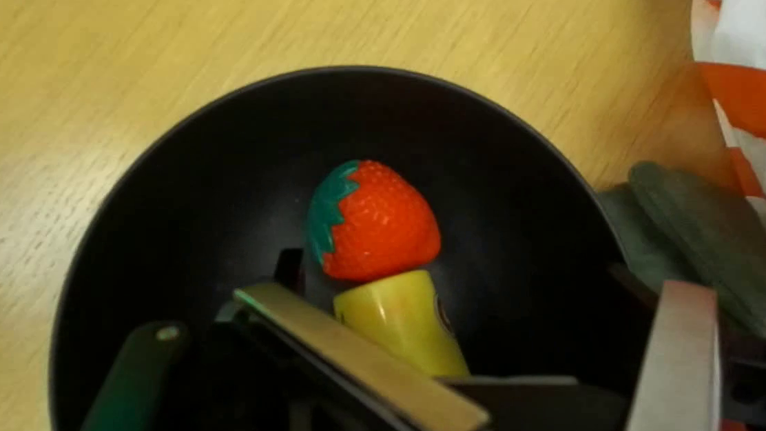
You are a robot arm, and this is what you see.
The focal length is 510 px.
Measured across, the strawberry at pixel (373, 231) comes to 46mm.
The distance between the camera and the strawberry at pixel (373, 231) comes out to 175mm.
